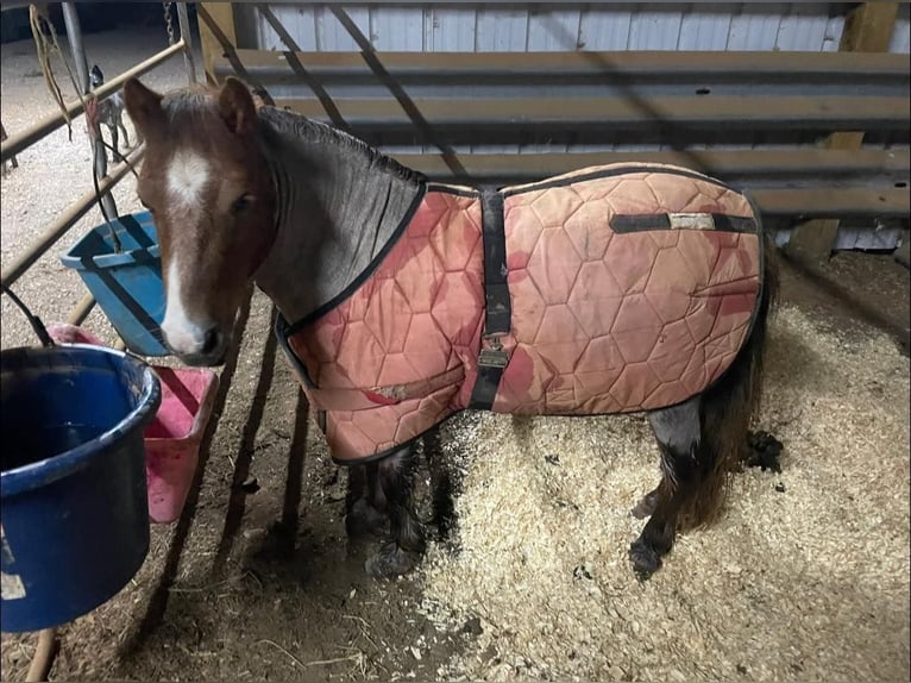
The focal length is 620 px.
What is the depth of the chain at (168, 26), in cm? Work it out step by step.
Edges: (167, 1), (171, 45)
Real span ≈ 15.3 cm
Apparent span = √((171 − 167)² + (45 − 1)²) = 44 px
Distance from the camera = focal length × real span / apparent span = 620 × 15.3 / 44 = 215.6 cm
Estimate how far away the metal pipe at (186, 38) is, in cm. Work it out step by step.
Edges: (180, 1), (193, 84)
Real span ≈ 32.6 cm
Apparent span = √((193 − 180)² + (84 − 1)²) = 84 px
Distance from the camera = focal length × real span / apparent span = 620 × 32.6 / 84 = 240.6 cm
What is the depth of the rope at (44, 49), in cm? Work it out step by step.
Edges: (31, 3), (71, 140)
Real span ≈ 29.5 cm
Apparent span = √((71 − 31)² + (140 − 3)²) = 143 px
Distance from the camera = focal length × real span / apparent span = 620 × 29.5 / 143 = 127.9 cm
